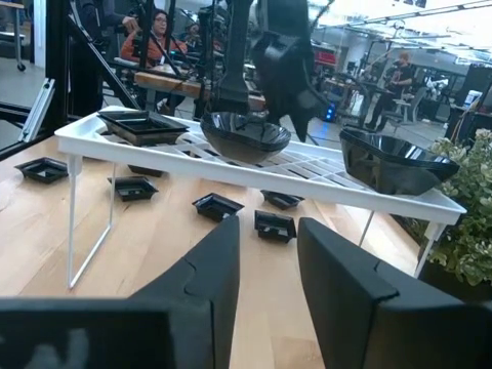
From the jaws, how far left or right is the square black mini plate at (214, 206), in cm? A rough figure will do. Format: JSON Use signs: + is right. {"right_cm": -4}
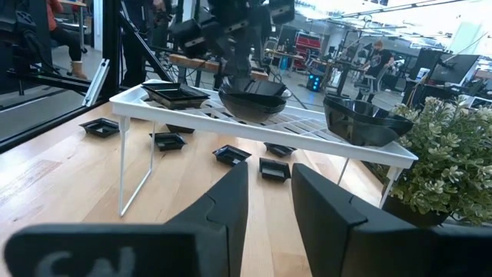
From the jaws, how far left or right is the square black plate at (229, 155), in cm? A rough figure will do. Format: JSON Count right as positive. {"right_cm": -5}
